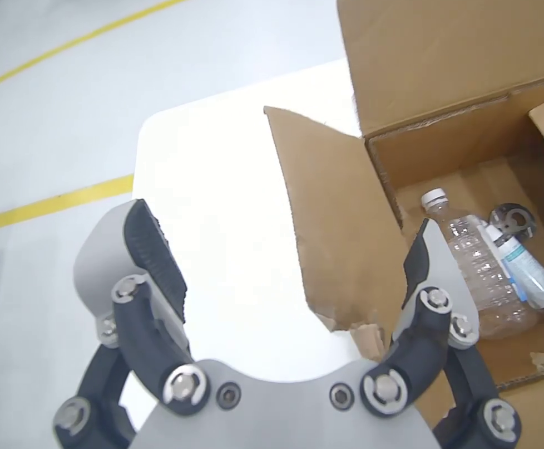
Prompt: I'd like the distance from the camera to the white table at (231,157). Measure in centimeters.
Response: Approximately 49.2 cm.

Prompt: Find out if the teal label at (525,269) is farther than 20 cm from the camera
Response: Yes.

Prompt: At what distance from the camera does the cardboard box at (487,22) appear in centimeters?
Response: Approximately 21.3 cm.

